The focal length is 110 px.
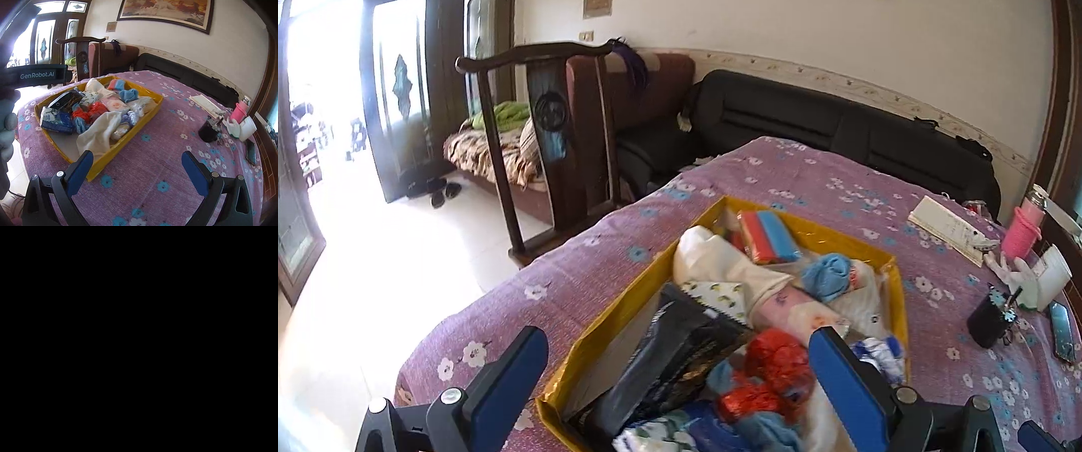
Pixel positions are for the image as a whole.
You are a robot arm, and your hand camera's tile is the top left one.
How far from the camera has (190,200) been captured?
13.5 cm

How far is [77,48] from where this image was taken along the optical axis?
0.63 metres

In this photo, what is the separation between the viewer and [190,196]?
14.3cm

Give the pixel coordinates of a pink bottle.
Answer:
(240,109)

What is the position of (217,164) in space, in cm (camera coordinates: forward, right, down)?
(20.9, 21.8, 12.1)

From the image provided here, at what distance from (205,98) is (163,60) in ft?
4.07

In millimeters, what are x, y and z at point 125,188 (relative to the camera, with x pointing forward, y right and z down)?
(145, -19, 108)

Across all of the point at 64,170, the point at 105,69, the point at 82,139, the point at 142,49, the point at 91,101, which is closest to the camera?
the point at 64,170

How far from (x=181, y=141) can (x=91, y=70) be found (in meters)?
1.44

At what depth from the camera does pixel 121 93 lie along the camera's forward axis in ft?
0.99

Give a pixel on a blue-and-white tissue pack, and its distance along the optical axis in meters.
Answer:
[55,120], 0.157 meters

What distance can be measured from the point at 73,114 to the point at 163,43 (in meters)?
1.94

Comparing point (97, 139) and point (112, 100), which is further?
point (112, 100)

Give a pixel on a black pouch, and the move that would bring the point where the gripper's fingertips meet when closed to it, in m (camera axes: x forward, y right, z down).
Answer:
[65,100], offset (0.080, -0.169, -0.081)

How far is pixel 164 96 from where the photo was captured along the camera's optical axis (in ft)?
1.43

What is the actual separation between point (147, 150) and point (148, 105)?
0.428 feet

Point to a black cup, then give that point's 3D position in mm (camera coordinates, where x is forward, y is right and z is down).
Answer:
[208,130], at (260, 207, 31)

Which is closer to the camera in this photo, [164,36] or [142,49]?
[164,36]

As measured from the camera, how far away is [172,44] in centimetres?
141.6

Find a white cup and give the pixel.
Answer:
(247, 128)

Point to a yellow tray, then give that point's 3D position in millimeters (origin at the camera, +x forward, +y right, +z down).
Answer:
(153, 111), at (269, 40, -22)

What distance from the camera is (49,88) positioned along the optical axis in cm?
173.0

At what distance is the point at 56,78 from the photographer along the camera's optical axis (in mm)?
90
